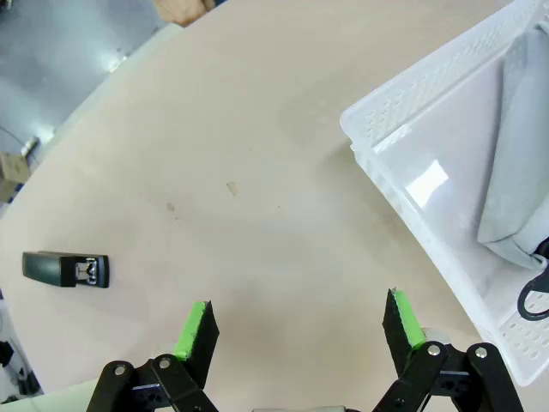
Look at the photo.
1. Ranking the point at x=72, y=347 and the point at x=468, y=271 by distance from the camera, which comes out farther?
point at x=72, y=347
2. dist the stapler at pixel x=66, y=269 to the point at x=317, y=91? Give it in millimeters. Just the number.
273
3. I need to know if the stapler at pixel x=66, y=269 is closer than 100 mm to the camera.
no
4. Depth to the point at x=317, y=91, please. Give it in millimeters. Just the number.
255
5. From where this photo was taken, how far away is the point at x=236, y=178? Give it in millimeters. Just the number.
260
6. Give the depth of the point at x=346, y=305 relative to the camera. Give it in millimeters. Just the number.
236
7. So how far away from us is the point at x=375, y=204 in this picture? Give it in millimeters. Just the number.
238
